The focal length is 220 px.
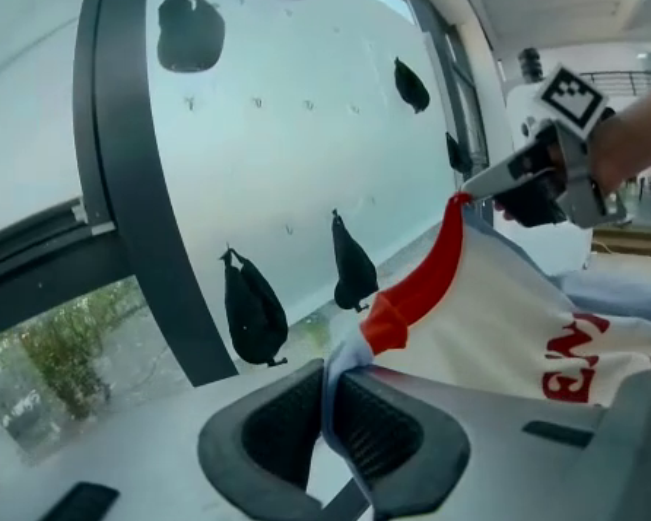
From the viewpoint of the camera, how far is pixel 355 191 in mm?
652

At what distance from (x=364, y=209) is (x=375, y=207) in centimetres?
6.6

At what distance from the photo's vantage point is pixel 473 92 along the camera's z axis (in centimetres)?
156.8

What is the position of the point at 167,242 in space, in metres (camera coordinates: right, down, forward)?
(-0.221, -0.024, 0.265)

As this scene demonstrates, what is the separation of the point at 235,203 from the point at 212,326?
246 mm

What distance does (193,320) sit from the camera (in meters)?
0.297

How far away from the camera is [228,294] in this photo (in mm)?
398

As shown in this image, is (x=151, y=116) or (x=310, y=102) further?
(x=310, y=102)

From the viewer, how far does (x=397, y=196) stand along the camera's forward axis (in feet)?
2.670

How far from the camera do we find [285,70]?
0.447 metres

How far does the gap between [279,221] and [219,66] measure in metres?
0.375

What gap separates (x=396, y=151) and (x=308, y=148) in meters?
0.435

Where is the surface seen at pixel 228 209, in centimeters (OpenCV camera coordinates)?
(-19.6, -10.3, 41.3)

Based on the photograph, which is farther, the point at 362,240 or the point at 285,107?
the point at 362,240

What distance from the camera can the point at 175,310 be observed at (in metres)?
0.278

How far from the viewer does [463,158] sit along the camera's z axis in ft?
4.064
